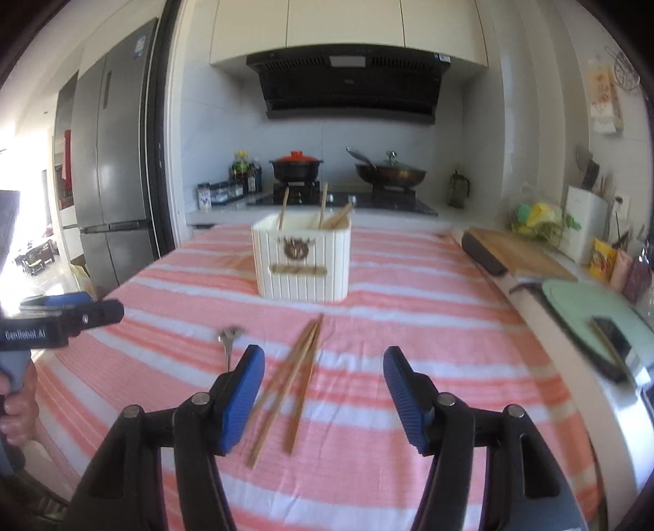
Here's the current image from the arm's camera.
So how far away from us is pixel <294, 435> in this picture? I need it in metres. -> 0.210 m
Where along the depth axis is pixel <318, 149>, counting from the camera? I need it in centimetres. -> 124.6 cm
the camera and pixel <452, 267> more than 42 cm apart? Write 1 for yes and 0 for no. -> 1
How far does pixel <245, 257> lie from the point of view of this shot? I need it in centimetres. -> 59.7 cm
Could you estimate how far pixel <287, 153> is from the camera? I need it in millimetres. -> 1275 mm
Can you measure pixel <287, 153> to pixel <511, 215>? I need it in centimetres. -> 116.9 cm
